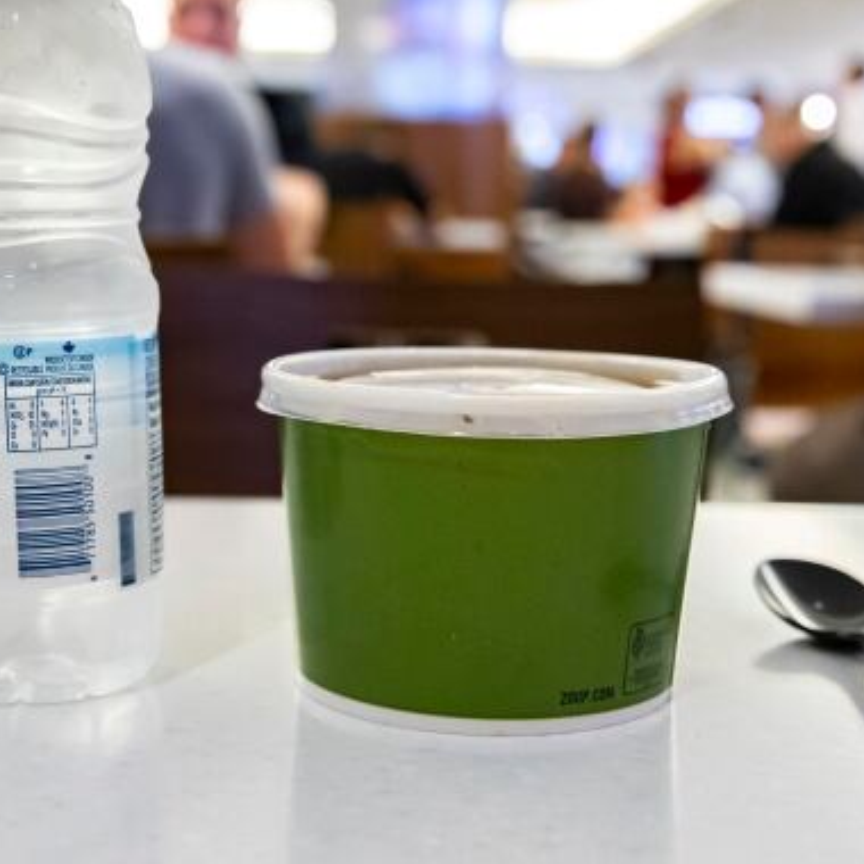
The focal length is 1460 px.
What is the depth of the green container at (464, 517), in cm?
53.4
